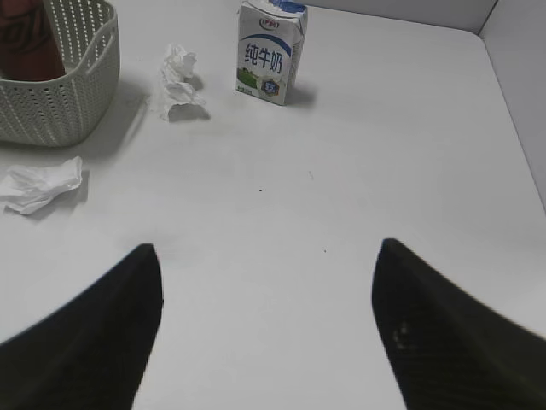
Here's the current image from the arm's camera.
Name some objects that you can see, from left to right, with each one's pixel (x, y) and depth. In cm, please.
1. crumpled white tissue: [26, 190], 36.5 cm
2. dark red bottle: [29, 51], 37.3 cm
3. gray plastic basket: [63, 111], 37.4 cm
4. crumpled white tissue: [177, 67], 47.7 cm
5. milk carton: [272, 32], 43.5 cm

